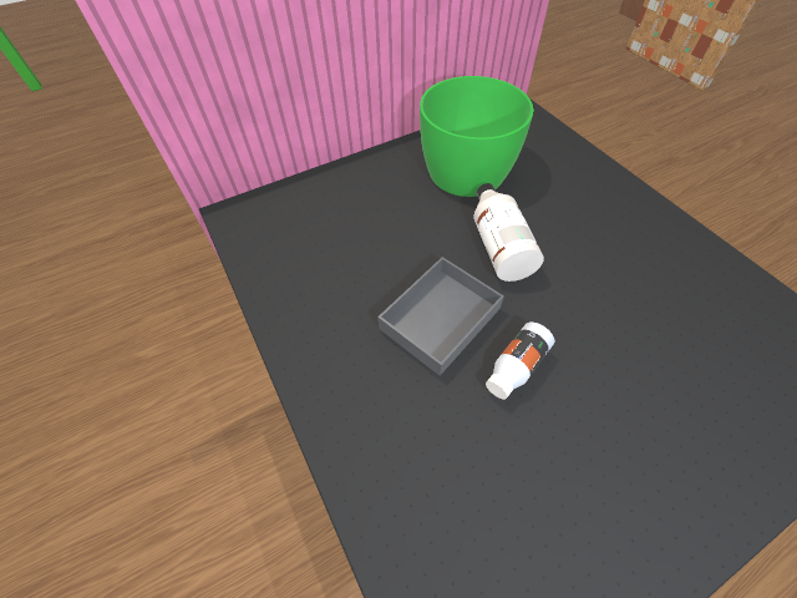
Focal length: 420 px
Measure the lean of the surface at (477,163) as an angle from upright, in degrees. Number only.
6
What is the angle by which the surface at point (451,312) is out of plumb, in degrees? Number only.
90
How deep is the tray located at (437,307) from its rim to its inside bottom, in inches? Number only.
1.1
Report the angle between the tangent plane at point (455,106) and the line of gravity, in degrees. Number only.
6
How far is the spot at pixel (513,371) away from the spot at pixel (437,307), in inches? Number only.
5.9
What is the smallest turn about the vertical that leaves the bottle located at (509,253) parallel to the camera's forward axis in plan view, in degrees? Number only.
10
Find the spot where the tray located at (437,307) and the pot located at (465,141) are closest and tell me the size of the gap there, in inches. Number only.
6.2
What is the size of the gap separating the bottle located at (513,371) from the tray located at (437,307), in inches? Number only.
1.8
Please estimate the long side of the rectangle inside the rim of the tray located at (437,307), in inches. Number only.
5.2
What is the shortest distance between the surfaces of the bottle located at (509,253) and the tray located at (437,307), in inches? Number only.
1.2
